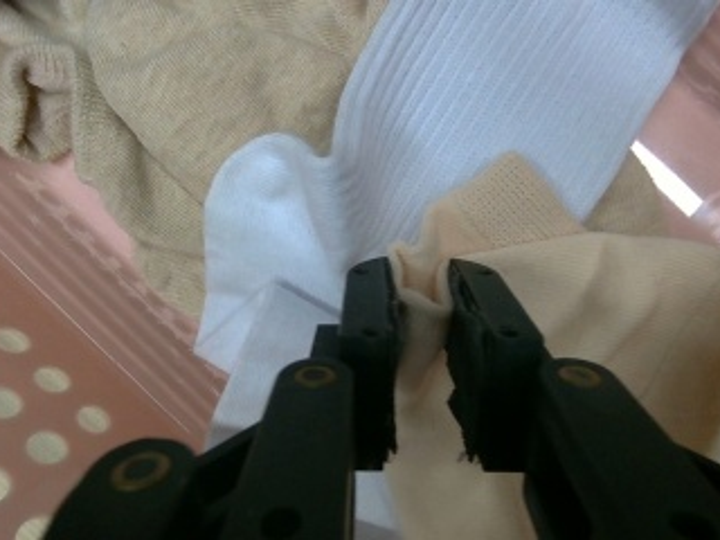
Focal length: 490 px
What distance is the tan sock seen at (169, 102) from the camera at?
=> 12 cm
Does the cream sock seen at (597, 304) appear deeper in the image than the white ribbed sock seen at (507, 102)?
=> No
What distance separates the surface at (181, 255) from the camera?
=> 13 cm
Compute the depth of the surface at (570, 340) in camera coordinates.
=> 9 cm
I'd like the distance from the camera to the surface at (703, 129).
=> 12 cm
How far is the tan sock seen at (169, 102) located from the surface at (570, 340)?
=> 10 cm
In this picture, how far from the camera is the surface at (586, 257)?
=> 9 cm
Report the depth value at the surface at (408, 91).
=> 12 cm
